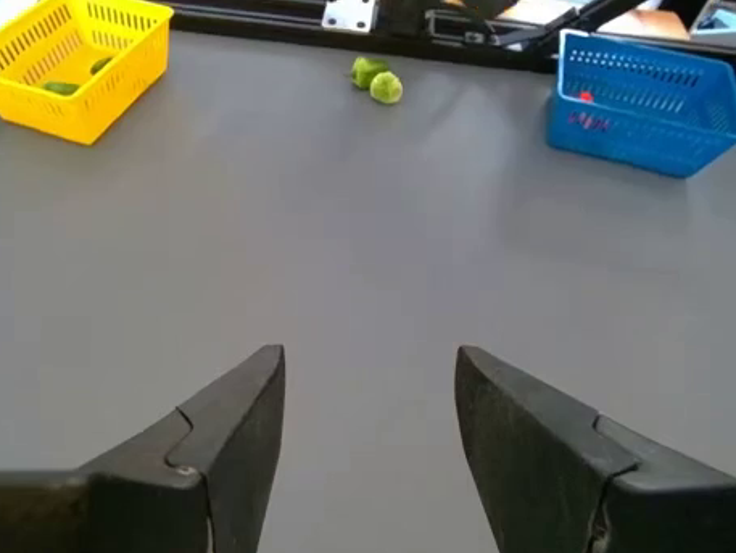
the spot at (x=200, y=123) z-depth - 44.4 cm
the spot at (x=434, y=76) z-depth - 52.6 cm
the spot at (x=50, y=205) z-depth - 37.1 cm
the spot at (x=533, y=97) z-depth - 52.4 cm
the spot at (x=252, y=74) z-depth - 49.4 cm
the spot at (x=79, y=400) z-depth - 29.0 cm
